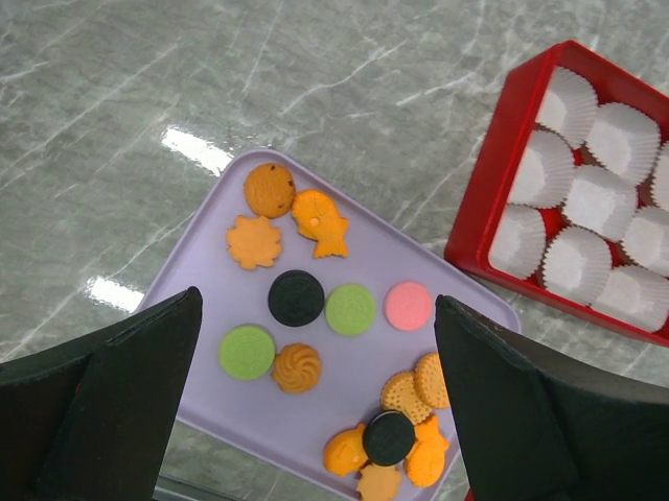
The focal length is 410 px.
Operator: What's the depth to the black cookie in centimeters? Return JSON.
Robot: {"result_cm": 33.0}
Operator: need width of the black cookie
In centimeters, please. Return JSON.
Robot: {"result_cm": 4.5}
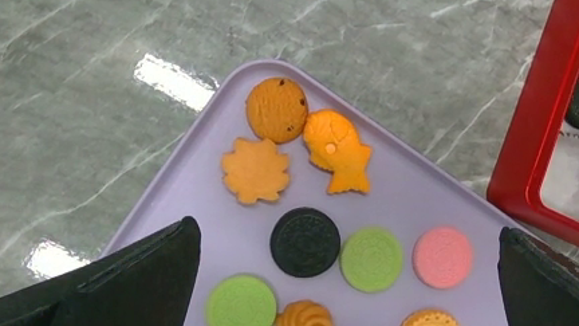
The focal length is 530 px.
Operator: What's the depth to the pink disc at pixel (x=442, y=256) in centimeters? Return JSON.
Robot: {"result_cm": 37.5}
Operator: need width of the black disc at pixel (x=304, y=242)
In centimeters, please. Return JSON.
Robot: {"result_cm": 4.5}
